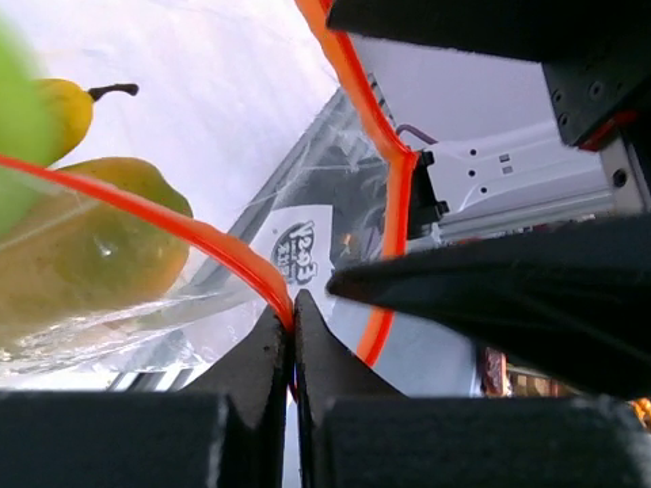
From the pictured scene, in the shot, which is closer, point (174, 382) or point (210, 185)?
point (174, 382)

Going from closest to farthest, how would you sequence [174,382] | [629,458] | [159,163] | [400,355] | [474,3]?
[629,458] < [474,3] < [174,382] < [159,163] < [400,355]

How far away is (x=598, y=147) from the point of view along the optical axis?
0.576ft

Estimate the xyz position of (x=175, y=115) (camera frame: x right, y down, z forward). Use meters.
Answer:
(-0.125, -0.107, 0.432)

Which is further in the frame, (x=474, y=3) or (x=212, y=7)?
(x=212, y=7)

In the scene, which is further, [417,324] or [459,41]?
[417,324]

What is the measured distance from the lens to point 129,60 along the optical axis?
0.400 meters

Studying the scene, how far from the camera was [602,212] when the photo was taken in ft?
2.631

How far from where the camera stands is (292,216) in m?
0.537

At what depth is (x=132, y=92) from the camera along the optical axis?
396 mm

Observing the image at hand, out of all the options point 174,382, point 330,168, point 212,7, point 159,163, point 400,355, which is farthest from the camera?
point 400,355

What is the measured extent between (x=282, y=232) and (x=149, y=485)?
0.489 metres

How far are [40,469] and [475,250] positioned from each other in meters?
0.102

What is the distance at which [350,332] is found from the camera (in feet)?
1.941

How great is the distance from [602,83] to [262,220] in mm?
367

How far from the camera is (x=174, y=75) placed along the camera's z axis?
1.444 ft

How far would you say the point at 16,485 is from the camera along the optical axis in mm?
30

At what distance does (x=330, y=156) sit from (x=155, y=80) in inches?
10.17

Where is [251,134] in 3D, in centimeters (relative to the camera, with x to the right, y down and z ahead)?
(-7.3, -10.7, 51.7)

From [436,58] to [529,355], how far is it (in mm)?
703

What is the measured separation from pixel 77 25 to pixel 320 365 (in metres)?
0.370

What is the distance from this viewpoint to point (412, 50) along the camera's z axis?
76.0 centimetres

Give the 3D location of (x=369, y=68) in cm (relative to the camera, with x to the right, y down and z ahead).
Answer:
(6.5, -26.3, 79.3)
